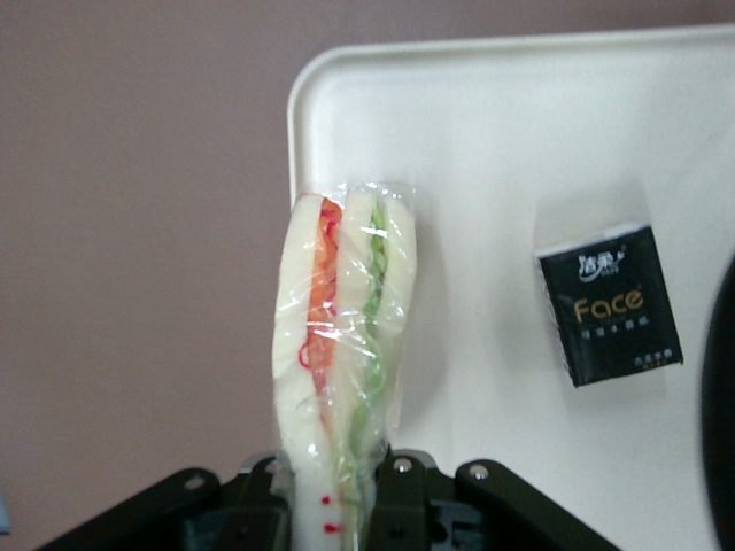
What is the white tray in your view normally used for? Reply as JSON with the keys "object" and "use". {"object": "white tray", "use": "holding or carrying items"}
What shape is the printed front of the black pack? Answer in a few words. Roughly rectangular
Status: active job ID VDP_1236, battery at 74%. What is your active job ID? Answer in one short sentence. My active job ID is VDP_1236.
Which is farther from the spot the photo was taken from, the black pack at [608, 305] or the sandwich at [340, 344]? black pack
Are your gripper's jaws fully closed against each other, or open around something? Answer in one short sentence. My gripper is partly open, with its jaws on either side of a wrapped item.
